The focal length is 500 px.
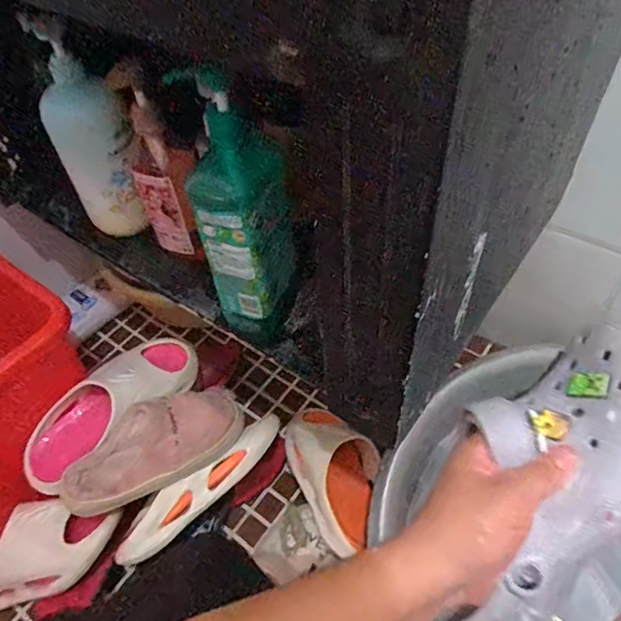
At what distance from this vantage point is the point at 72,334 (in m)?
1.030

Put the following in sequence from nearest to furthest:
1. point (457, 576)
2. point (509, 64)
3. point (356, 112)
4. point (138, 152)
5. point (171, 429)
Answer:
point (457, 576)
point (356, 112)
point (509, 64)
point (138, 152)
point (171, 429)

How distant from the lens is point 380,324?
616 millimetres

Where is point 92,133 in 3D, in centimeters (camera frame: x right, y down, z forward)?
(-26.7, -21.7, 61.5)

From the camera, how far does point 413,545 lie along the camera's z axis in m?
0.287

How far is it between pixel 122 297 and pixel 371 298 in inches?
26.27

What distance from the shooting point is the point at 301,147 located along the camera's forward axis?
0.468 metres

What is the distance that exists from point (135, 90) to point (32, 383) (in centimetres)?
39.2

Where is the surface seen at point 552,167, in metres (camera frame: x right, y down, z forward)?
(0.290, -0.172, 0.602)

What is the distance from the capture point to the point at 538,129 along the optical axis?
1.904ft

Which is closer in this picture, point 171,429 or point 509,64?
point 509,64

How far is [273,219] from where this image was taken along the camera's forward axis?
0.480 metres

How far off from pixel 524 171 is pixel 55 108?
556mm

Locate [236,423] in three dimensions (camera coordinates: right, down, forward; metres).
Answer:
(-0.102, 0.156, 0.694)

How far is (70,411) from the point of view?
0.720 metres

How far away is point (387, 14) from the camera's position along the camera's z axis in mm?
464

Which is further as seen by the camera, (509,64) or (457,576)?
(509,64)

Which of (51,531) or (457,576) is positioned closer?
(457,576)

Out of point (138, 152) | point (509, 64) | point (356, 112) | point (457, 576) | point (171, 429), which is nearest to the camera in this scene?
point (457, 576)

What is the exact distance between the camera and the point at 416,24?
0.487 m

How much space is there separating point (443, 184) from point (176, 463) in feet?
1.615

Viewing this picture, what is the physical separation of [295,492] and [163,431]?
0.251 metres

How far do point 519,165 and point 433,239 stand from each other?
0.131 metres
